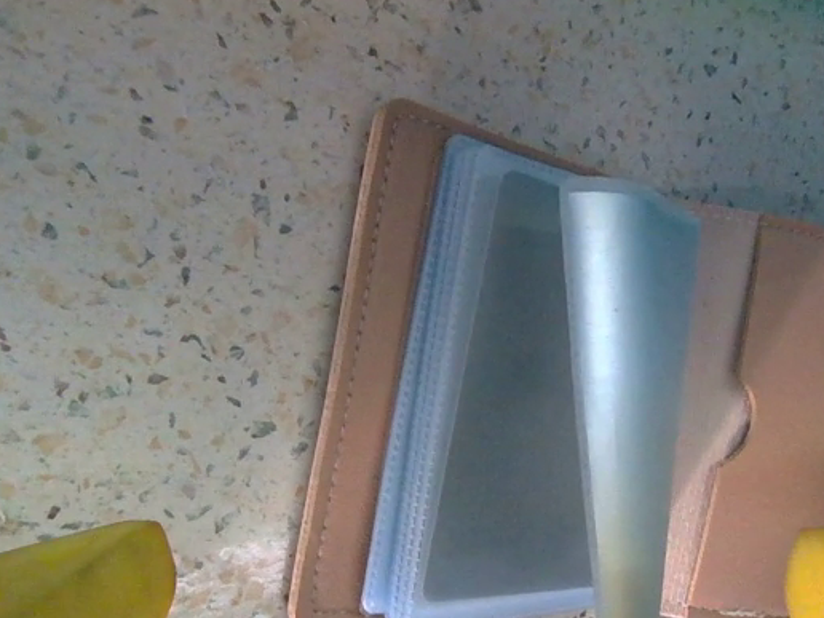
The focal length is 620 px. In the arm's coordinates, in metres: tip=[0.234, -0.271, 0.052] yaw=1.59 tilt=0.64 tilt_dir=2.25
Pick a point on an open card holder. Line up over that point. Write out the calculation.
Open card holder: pixel (516, 382)
Spot straight below the gripper: (384, 487)
Offset right in the image ≈ 0.026 m
Offset up in the image ≈ 0.020 m
Image right, in the arm's axes = (cos(yaw), sin(yaw)) = (cos(1.59), sin(1.59)) = (-0.019, 1.000)
Image up, in the arm's axes = (-sin(yaw), cos(yaw)) = (-1.000, -0.019)
Move = offset right · image right + offset up · image up = 0.026 · (-0.019, 1.000) + 0.020 · (-1.000, -0.019) = (-0.020, 0.026) m
New position = tip + move = (0.234, -0.271) + (-0.020, 0.026) = (0.214, -0.245) m
Length of the move = √((-0.020)² + 0.026²) = 0.033 m
Lined up before moving (within 0.02 m)? 0.033 ≥ 0.02, so no
